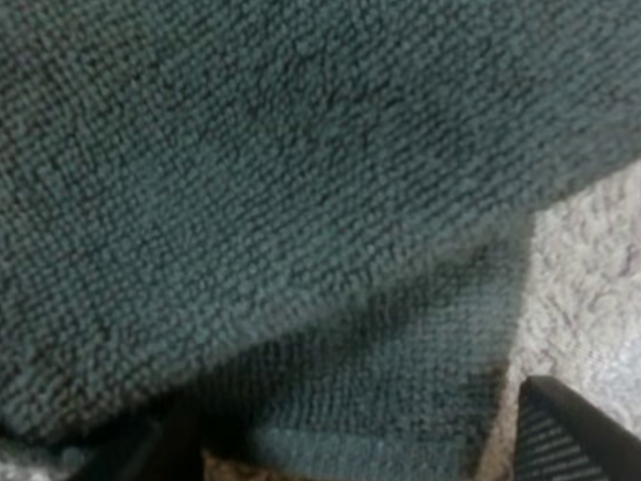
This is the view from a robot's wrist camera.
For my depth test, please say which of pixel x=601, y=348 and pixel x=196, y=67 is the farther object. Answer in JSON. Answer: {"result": "pixel x=601, y=348"}
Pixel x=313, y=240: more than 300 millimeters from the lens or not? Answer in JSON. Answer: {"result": false}
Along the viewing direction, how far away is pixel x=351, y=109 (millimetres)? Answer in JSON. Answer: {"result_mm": 113}
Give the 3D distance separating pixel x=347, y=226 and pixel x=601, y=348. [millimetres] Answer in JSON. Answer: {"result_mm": 67}
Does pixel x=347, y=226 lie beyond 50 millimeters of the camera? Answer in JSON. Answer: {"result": true}
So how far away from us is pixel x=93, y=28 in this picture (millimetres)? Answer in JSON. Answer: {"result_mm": 110}
